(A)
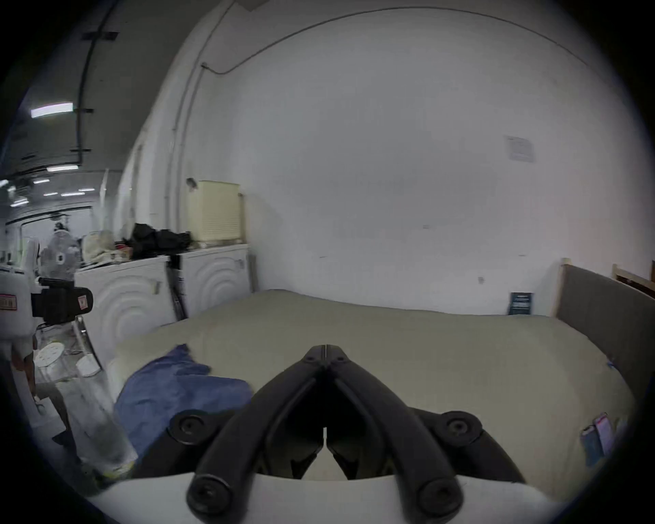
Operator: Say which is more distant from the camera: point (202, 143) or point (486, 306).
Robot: point (202, 143)
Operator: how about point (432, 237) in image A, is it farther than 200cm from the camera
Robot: nope
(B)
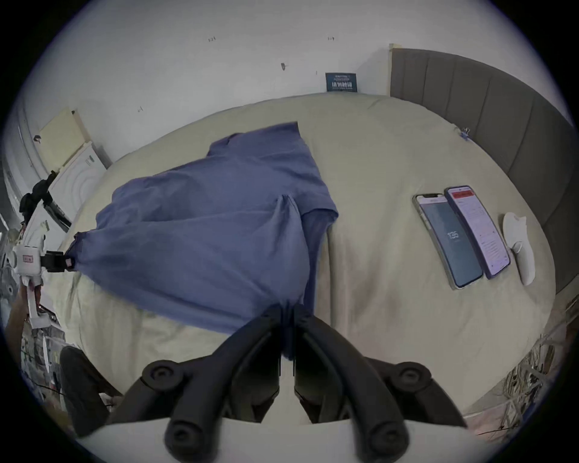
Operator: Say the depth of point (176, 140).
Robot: roughly 57.2cm
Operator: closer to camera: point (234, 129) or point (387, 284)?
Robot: point (387, 284)
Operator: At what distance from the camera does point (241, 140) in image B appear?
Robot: roughly 31.0cm
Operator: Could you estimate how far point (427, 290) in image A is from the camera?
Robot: roughly 100.0cm
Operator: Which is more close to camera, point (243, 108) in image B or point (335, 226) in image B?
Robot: point (335, 226) in image B
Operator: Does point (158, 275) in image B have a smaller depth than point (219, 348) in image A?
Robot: yep
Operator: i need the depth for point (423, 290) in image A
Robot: roughly 100.9cm
